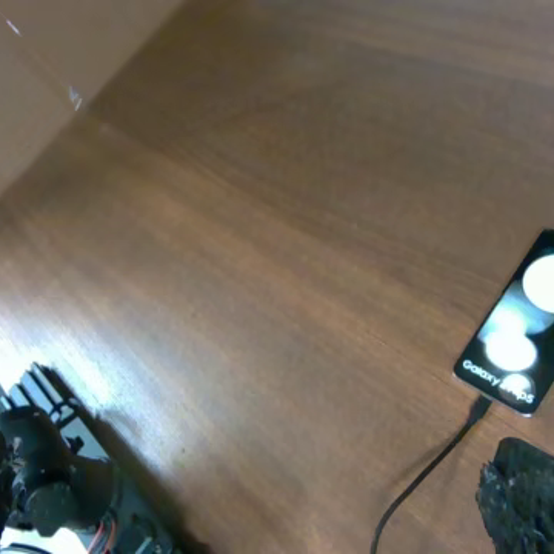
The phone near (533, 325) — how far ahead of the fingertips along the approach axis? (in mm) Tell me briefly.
297 mm from the fingertips.
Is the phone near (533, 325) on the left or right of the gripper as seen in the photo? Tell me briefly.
Confirmed: right.
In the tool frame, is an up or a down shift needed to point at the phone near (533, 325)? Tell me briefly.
You'd move down.
